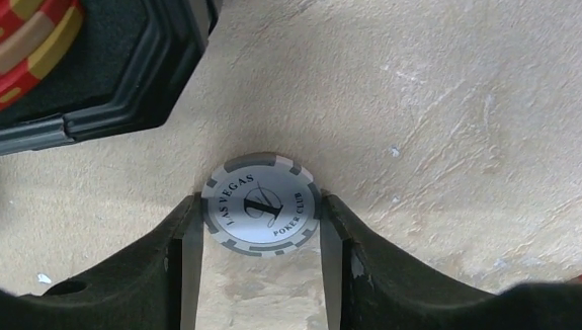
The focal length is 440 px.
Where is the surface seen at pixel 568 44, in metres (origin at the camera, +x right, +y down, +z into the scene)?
(0.076, -0.033, 0.123)

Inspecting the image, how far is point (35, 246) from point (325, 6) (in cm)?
13.6

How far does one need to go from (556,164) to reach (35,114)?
0.149 metres

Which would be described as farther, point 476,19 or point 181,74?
point 476,19

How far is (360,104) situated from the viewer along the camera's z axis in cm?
13.1

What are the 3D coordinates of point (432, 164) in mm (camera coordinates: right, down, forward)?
(46, 0, 145)

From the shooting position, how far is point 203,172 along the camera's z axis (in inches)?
5.65

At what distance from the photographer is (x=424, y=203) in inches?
6.09

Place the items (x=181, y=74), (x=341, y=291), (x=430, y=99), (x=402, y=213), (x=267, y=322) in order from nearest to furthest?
1. (x=181, y=74)
2. (x=341, y=291)
3. (x=430, y=99)
4. (x=402, y=213)
5. (x=267, y=322)

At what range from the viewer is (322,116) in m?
0.133

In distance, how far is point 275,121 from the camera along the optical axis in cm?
13.3

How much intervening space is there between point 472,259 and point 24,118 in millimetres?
158

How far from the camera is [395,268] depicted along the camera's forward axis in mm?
86

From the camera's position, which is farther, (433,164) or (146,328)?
(433,164)

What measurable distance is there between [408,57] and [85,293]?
9.9cm

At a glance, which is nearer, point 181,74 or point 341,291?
point 181,74

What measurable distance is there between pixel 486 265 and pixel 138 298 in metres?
0.144

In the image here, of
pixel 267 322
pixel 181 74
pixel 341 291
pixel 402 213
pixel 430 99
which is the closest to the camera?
pixel 181 74

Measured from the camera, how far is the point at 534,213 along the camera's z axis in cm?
15.9

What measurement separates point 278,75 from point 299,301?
101 millimetres

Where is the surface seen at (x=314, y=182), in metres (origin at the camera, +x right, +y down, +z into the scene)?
(0.007, 0.006, 0.144)

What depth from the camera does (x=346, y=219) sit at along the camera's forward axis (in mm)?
120

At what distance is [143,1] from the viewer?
2.43 inches
